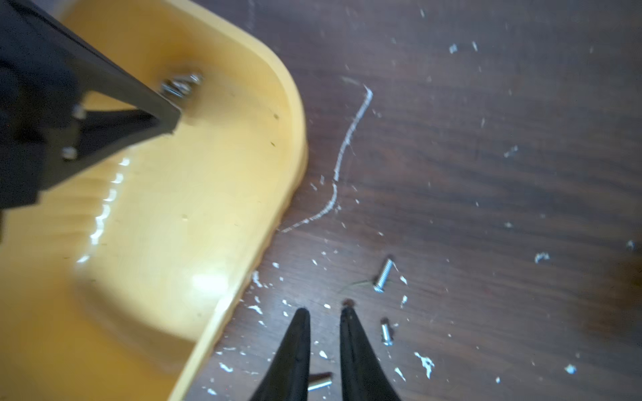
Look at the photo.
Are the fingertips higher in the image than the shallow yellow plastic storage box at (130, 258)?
No.
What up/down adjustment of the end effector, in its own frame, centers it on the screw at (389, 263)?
2.6 cm down.
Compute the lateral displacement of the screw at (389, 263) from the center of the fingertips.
4.9 cm to the right.
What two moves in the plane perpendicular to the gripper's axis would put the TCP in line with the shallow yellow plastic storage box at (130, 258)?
16.3 cm to the left, 4.1 cm down.
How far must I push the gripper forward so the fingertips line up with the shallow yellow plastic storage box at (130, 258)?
Roughly 8.6 cm.
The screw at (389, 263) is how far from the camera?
Roughly 16.3 cm.
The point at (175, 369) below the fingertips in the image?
Yes.
